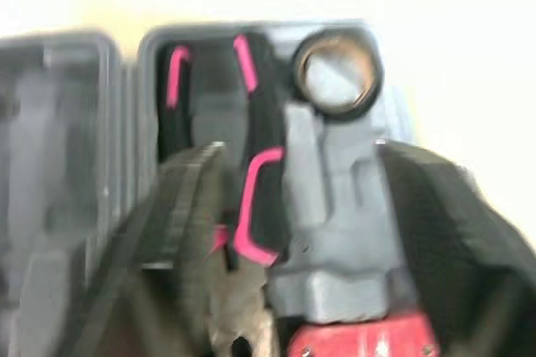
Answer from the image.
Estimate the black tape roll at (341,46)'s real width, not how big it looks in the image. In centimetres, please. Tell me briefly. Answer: The real-world width of the black tape roll at (341,46) is close to 4.3 centimeters.
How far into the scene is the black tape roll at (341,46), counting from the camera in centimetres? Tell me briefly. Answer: In camera coordinates, the black tape roll at (341,46) has a depth of 17.8 centimeters.
